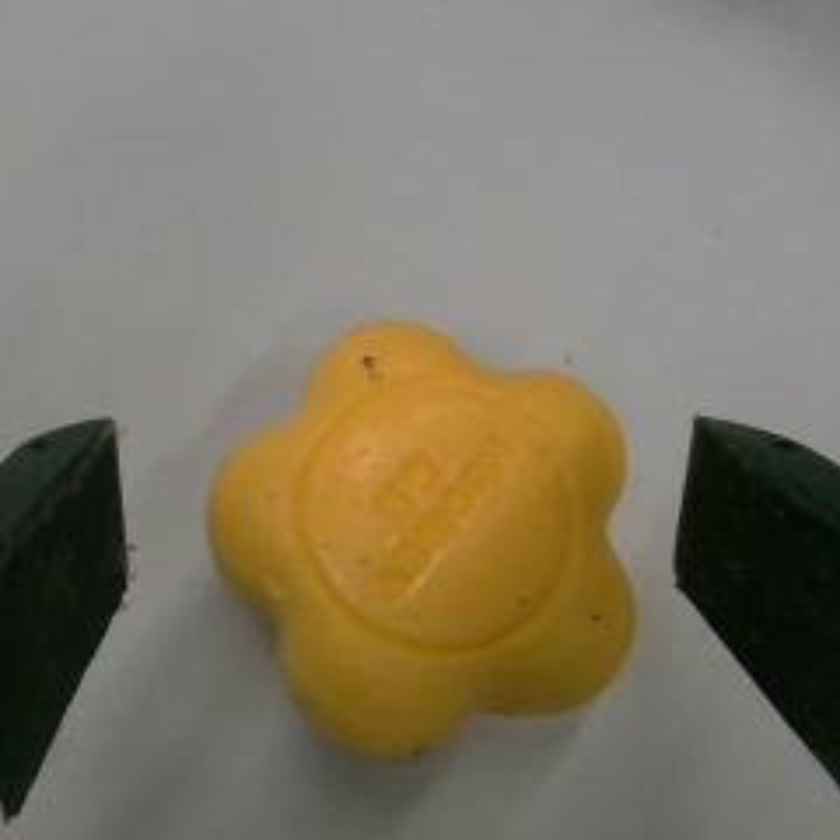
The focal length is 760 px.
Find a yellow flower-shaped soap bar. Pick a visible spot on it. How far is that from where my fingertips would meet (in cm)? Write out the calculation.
Where the fingertips would meet: pixel (387, 470), depth ≈ 11.4 cm
Yellow flower-shaped soap bar: pixel (411, 505), depth ≈ 10.7 cm
Ahead = object depth − fingertip depth = 10.7 − 11.4 = -0.7 cm
Right of the fingertips ≈ 0.3 cm
Down from the fingertips ≈ 0.4 cm
Distance = √(ahead² + right² + down²) = √((-0.7)² + 0.3² + 0.4²) = 0.9 cm
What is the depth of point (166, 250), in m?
0.162
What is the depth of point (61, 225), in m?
0.165
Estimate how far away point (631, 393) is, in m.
0.149
